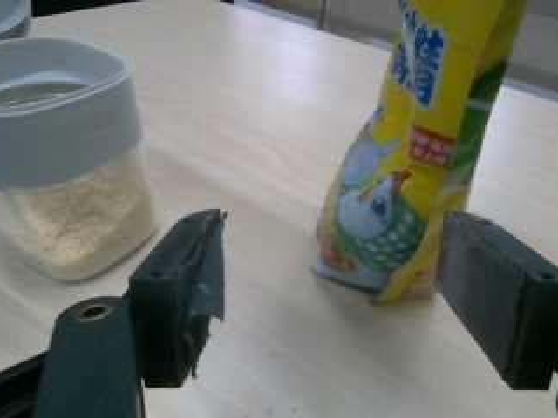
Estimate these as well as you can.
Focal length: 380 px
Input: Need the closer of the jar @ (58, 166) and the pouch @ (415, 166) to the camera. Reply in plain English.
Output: Of the jar @ (58, 166) and the pouch @ (415, 166), the one in front from the camera's view is the pouch.
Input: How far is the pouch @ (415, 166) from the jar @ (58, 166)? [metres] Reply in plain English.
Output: The Euclidean distance from the pouch @ (415, 166) to the jar @ (58, 166) measures 0.143 metres.
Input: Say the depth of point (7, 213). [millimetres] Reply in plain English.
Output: From the viewpoint of this photo, point (7, 213) is 182 millimetres away.
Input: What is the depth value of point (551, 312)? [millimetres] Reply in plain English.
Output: In this image, the depth of point (551, 312) is roughly 65 millimetres.
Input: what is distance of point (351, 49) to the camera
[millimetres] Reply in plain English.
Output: From where the picture was taken, point (351, 49) is about 524 millimetres away.
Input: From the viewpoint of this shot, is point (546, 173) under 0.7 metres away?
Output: Yes.
